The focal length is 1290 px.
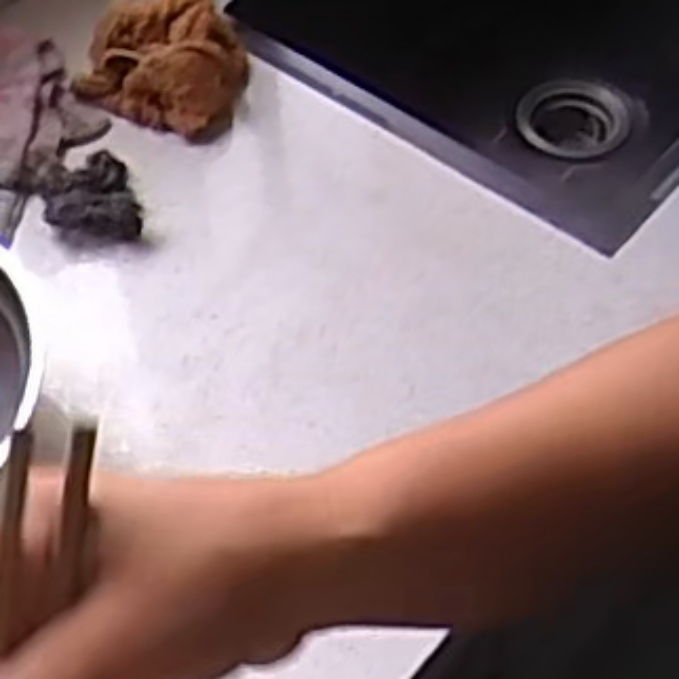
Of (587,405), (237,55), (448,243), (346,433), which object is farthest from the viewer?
(237,55)

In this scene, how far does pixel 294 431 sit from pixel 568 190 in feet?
1.58

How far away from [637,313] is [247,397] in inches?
10.23

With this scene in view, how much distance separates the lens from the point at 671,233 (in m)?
0.87

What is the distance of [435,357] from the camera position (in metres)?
0.83

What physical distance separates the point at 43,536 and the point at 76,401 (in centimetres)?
47.3

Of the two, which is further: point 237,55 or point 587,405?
point 237,55

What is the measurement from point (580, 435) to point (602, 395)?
0.063ft

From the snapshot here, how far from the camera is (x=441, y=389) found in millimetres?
815

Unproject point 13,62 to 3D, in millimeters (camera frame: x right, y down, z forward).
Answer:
(-250, -212, 986)

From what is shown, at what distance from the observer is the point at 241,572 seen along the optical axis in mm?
350

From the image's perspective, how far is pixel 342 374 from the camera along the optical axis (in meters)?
0.83

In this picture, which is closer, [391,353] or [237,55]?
[391,353]

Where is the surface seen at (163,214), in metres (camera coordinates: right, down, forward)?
(-0.123, -0.088, 0.906)

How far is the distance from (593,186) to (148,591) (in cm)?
91.1

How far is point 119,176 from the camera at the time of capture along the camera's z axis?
0.91m

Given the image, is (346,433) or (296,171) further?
(296,171)

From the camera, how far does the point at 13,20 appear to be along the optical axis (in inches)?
42.05

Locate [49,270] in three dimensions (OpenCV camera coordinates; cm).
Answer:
(-19.2, -4.6, 86.5)

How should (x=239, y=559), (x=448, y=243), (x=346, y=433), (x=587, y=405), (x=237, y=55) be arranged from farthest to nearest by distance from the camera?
(x=237, y=55), (x=448, y=243), (x=346, y=433), (x=587, y=405), (x=239, y=559)

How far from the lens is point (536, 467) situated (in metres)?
0.40

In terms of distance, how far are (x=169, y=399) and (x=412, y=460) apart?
0.45 meters

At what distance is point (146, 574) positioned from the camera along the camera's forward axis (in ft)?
1.13
